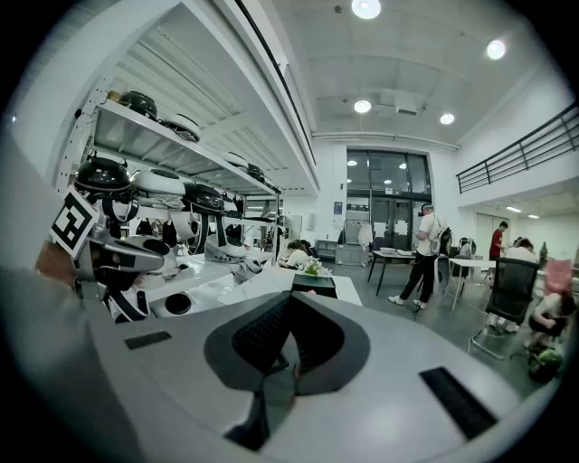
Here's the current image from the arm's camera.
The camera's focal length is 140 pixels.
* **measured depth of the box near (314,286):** 71.5 cm.
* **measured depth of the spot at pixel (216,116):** 151.7 cm.
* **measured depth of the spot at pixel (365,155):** 477.9 cm.
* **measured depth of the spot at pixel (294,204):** 529.5 cm.
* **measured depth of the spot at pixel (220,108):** 140.2 cm.
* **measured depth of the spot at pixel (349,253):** 433.6 cm.
